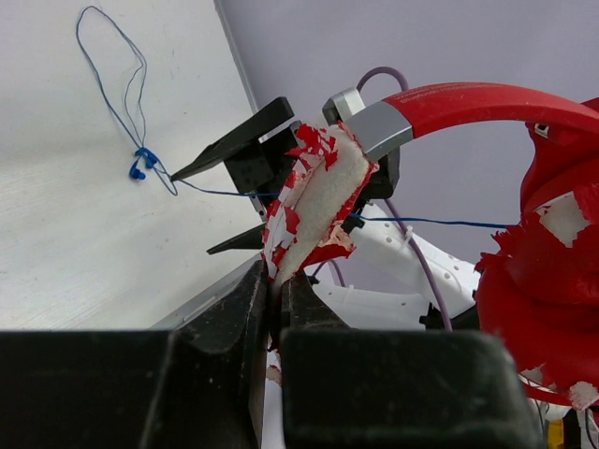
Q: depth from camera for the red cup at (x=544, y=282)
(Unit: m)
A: The depth is 0.15 m.
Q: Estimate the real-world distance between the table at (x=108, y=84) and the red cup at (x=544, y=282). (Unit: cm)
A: 60 cm
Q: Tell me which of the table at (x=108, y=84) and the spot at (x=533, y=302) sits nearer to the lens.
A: The spot at (x=533, y=302).
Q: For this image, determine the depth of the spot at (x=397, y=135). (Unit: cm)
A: Close to 10 cm.
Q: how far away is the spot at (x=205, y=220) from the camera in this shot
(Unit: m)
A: Roughly 0.66 m.
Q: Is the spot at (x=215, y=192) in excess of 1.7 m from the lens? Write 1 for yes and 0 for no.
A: 0
